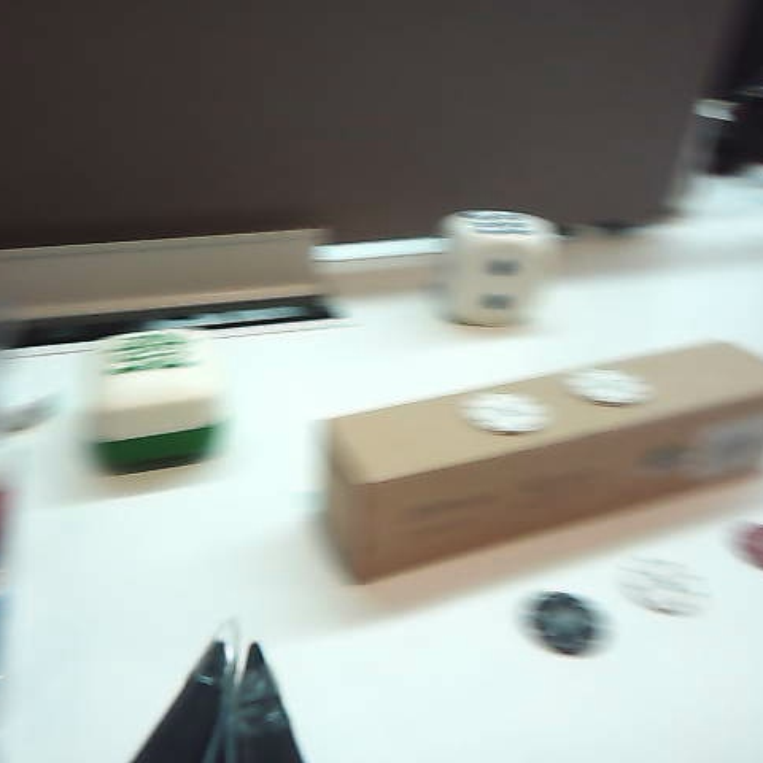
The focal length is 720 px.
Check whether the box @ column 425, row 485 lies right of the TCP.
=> yep
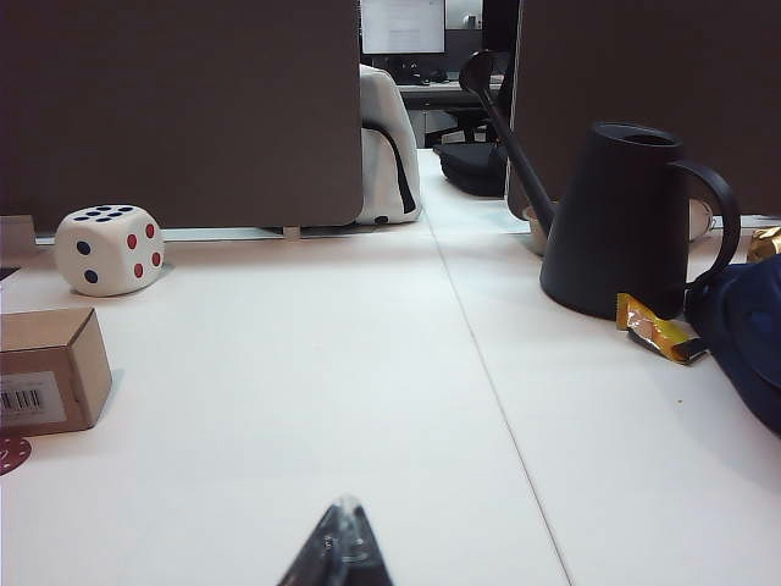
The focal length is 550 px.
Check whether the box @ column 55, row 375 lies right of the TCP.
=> nope
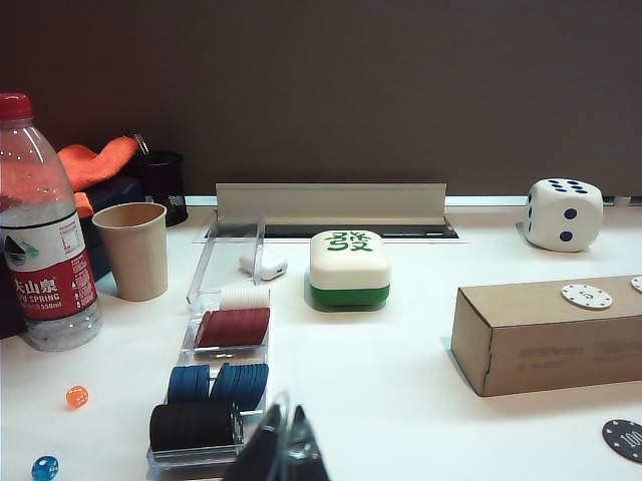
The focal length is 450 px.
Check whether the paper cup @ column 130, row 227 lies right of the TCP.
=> nope
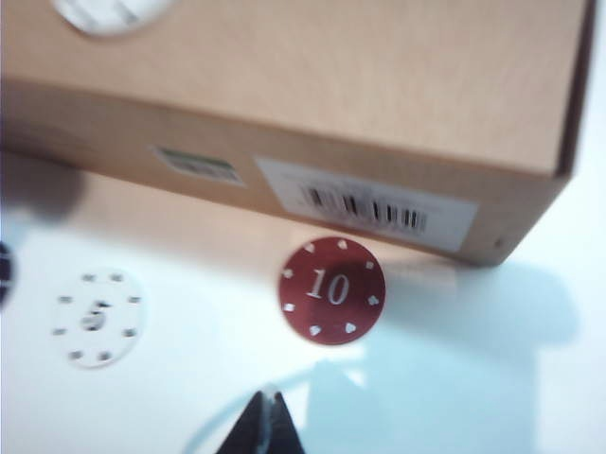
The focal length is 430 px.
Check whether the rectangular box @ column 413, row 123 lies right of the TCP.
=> yep
